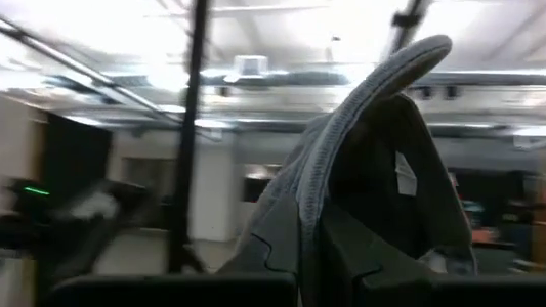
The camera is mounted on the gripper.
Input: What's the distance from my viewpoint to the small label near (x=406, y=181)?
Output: 15.0 centimeters.
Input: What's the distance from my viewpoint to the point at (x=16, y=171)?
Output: 219.4 centimeters.
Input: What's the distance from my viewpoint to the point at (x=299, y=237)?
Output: 7.4 centimeters.
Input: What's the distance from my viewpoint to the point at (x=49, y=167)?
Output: 245.1 centimeters.
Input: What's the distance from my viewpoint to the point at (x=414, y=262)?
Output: 6.3 centimeters.
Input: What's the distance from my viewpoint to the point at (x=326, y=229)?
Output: 7.8 centimeters.
